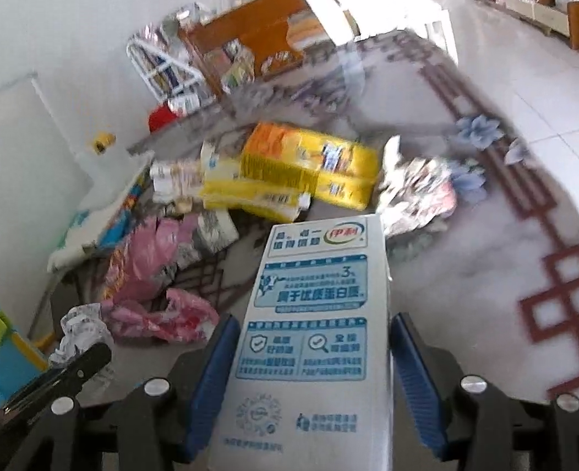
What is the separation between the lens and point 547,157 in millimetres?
1103

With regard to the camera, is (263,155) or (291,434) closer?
(291,434)

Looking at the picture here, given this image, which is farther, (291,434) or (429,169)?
(429,169)

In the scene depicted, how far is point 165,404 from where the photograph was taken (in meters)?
0.073

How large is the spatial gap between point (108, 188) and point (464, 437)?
0.760 meters

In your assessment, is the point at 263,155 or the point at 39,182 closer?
the point at 263,155

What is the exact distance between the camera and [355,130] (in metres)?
0.438

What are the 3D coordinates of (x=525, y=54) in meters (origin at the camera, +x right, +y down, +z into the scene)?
(1.575, -1.241, 1.640)

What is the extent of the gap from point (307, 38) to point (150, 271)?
2.280 feet

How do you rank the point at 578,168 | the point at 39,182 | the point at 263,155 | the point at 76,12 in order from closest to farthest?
the point at 263,155 → the point at 39,182 → the point at 76,12 → the point at 578,168

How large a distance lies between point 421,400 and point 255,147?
11.31 inches

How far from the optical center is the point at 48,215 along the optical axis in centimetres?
66.6

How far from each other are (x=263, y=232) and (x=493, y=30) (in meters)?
2.892

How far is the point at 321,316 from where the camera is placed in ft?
0.374

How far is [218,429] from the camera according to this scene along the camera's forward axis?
9.2cm

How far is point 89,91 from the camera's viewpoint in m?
0.886

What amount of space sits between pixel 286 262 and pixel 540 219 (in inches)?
9.37

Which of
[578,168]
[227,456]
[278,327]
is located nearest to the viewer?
[227,456]

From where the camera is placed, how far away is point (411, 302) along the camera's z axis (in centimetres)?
25.0

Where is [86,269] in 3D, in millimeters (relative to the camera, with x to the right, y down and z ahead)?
(-387, 63, 558)

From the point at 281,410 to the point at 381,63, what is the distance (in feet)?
2.027

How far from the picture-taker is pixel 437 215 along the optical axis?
11.44 inches

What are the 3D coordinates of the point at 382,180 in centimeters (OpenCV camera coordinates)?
(7.5, -4.5, 26.6)
